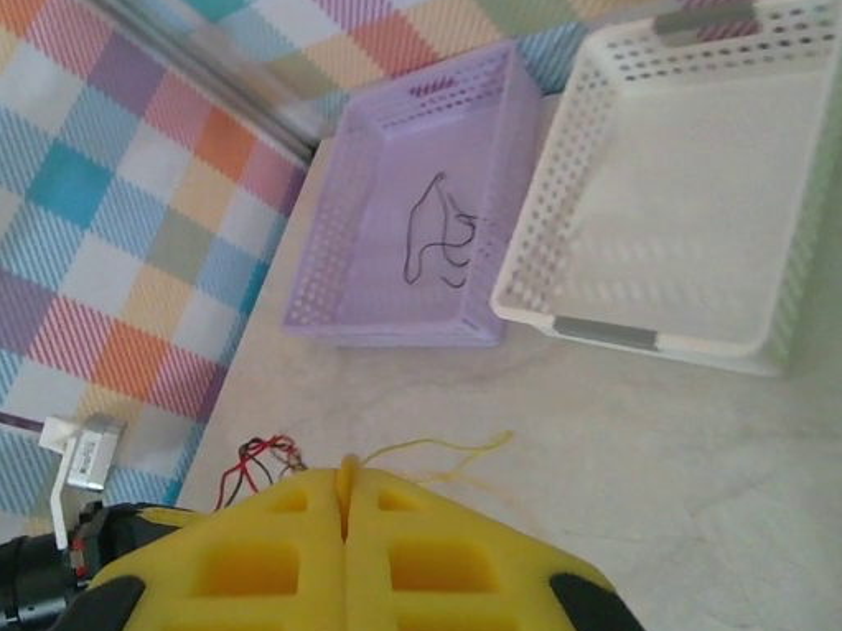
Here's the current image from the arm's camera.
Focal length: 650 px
<question>need width of the white basket at (x=664, y=238)
In centimetres, please. Answer in JSON.</question>
<answer>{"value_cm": 21.6}</answer>
<question>Please give distance of the white basket at (x=664, y=238) from the purple basket at (x=460, y=119). In centimetres, please. Answer in JSON.</question>
<answer>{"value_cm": 32.6}</answer>
<question>Which sits in front relative to the camera, the purple basket at (x=460, y=119) or the white basket at (x=664, y=238)? Answer in JSON.</question>
<answer>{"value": "white basket"}</answer>
